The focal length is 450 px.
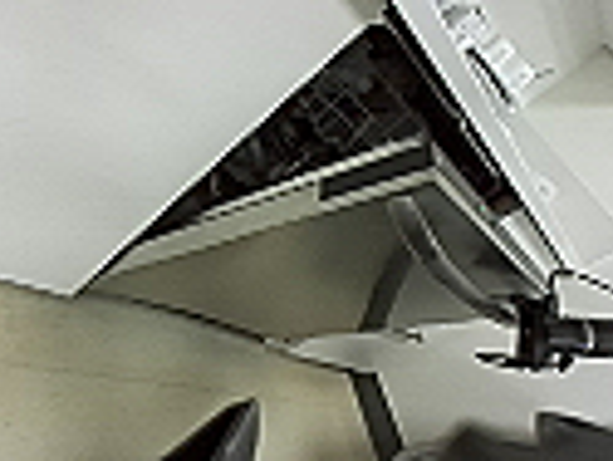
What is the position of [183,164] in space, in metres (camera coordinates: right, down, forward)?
(-0.189, -0.103, 0.697)

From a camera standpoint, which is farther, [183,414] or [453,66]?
[183,414]

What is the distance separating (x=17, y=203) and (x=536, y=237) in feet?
3.739

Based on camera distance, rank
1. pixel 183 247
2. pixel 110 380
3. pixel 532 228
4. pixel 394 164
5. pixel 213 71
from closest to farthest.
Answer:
pixel 394 164 → pixel 213 71 → pixel 183 247 → pixel 110 380 → pixel 532 228

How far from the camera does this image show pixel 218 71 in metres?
0.594

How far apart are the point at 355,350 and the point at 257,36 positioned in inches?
42.83

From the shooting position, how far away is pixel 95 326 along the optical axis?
952 millimetres

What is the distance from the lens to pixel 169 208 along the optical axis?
0.797 meters

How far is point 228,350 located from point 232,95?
0.786 meters

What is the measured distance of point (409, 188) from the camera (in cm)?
48.6

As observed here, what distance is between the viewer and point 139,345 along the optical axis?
1.005 metres

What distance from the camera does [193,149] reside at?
680mm

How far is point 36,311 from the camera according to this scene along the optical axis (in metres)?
0.879

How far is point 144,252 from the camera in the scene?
2.712 feet

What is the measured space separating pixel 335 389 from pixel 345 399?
0.171 ft

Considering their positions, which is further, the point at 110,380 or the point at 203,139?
the point at 110,380

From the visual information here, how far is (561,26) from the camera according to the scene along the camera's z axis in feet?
4.714

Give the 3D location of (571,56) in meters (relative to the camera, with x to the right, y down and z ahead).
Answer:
(0.938, -0.618, 1.540)

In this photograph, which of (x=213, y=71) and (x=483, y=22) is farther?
(x=483, y=22)

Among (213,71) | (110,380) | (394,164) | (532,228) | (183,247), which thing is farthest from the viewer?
(532,228)

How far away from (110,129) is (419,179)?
0.433 m

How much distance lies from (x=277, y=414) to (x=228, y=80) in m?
0.932

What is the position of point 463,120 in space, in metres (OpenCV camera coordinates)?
(0.257, -0.181, 0.719)
